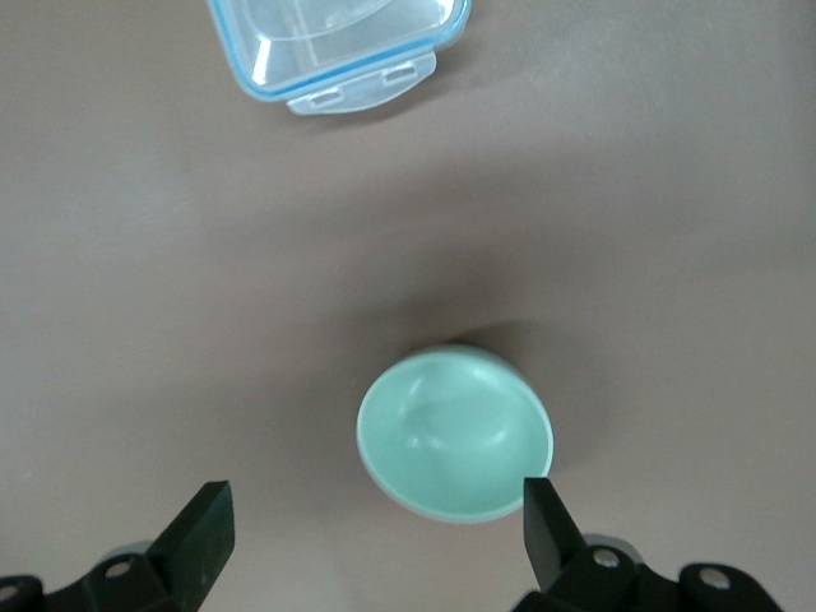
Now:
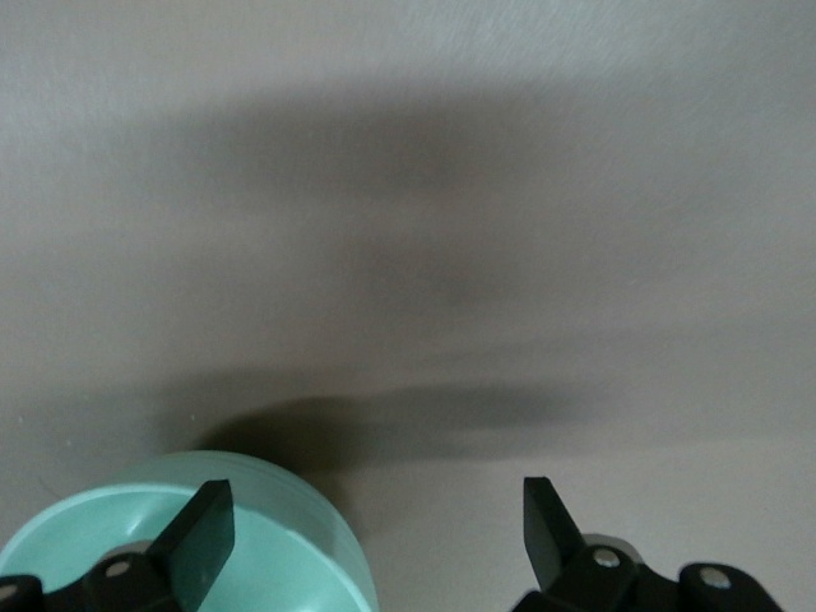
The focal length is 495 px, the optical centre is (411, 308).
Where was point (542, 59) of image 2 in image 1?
[597, 180]
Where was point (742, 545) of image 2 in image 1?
[738, 419]
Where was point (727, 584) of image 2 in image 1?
on the gripper
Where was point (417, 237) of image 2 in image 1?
[544, 261]
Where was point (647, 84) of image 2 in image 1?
[645, 186]
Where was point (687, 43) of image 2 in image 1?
[661, 169]
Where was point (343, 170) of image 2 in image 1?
[509, 233]
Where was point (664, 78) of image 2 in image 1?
[653, 183]
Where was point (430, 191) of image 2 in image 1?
[549, 240]
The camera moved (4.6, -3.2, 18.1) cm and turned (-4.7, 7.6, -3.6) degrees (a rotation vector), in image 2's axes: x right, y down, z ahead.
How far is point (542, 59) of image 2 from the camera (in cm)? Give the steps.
Match in image 1: (597, 180)
Lens distortion: small
Without the rotation = (597, 180) rotated by (4.7, -7.6, 3.6) degrees = (537, 152)
Disparity in y = 152 − 59 = 93 px
Pixels from centre = 152 − 308 = -156 px
Depth = (focal length × move down − pixels from centre × move ahead) ÷ disparity = (495 × (-3.2) − (-156) × 18.1) ÷ 93 = (-1584 − (-2823.6)) ÷ 93 = 1239.6 ÷ 93 = 13.3 cm
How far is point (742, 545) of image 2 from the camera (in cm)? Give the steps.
Match in image 1: (738, 419)
Lens distortion: small
Without the rotation = (738, 419) rotated by (4.7, -7.6, 3.6) degrees = (641, 387)
Disparity in y = 387 − 545 = -158 px
Pixels from centre = 387 − 308 = 79 px
Depth = (focal length × move down − pixels from centre × move ahead) ÷ disparity = (495 × (-3.2) − 79 × 18.1) ÷ (-158) = (-1584 − 1429.9) ÷ (-158) = -3013.9 ÷ (-158) = 19.1 cm
